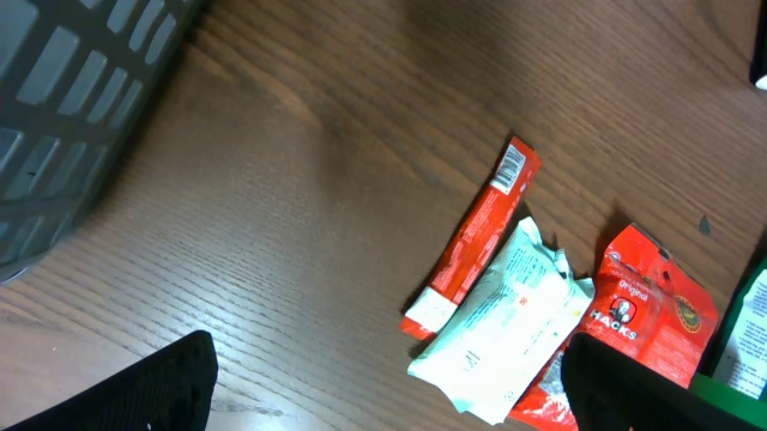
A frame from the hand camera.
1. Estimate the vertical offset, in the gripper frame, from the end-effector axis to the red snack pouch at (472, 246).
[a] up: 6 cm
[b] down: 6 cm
b
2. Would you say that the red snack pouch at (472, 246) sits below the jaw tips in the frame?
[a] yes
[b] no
b
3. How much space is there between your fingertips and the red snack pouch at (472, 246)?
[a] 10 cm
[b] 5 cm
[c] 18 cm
c
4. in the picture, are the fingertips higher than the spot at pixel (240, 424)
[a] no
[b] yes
b
